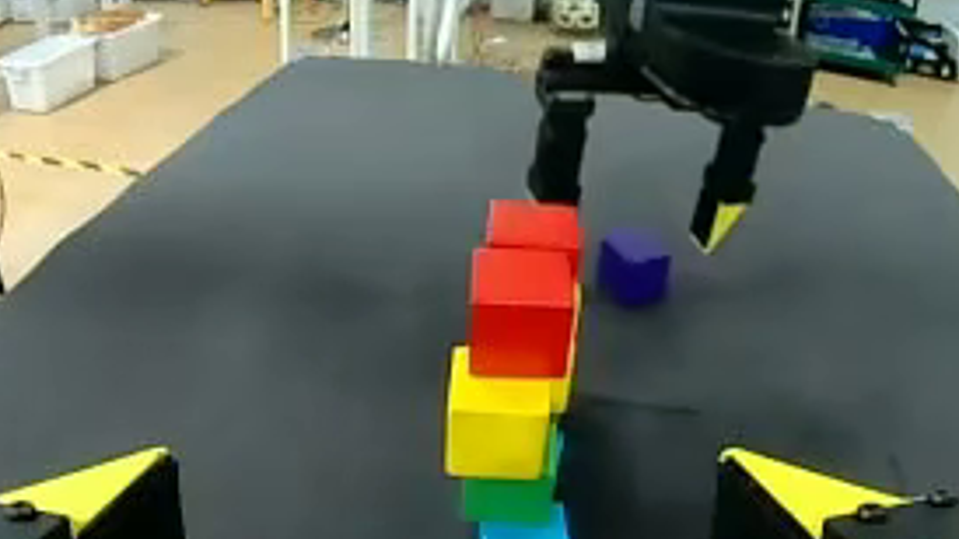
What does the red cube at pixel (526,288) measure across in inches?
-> 1in
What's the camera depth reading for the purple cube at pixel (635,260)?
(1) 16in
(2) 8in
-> (1)
